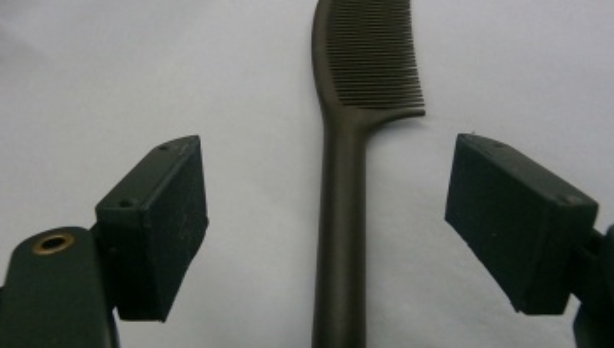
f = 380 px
How far is the surface at (x=183, y=176) from where the picture was taken, in centimeters? Just the number.
8.5
How far is the surface at (x=224, y=78) from where the picture was taken, in centimeters? Just the number.
21.0
How far is the surface at (x=521, y=159) from where the picture was taken, in centimeters? Just the number.
8.8
How far is the surface at (x=537, y=292) from where the picture was taken, in centimeters? Just the number.
7.8
